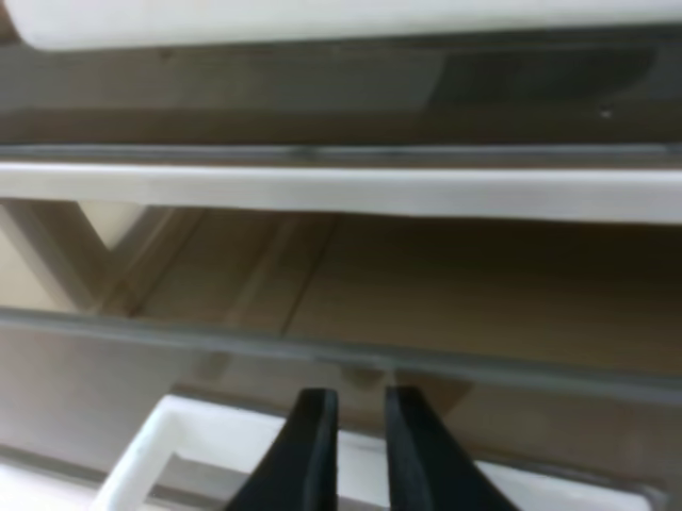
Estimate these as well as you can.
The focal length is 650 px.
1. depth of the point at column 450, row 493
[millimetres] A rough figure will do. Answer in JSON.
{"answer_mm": 81}
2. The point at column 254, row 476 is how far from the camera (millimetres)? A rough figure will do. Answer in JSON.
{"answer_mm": 87}
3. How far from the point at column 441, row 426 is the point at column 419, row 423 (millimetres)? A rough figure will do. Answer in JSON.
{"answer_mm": 3}
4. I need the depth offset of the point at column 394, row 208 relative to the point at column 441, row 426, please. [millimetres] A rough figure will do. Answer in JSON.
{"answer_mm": 46}
